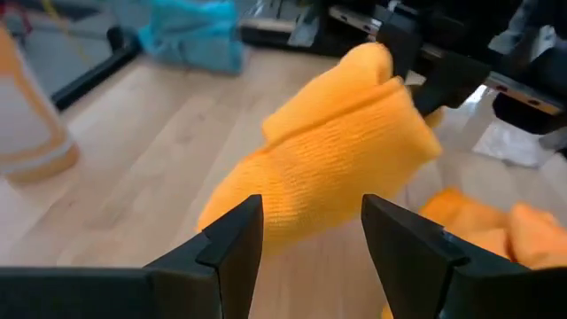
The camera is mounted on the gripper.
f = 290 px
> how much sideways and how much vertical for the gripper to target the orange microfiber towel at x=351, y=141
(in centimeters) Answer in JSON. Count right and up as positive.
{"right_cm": 1.9, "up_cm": 2.1}
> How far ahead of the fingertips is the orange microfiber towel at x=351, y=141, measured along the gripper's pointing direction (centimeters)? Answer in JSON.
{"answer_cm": 2.7}
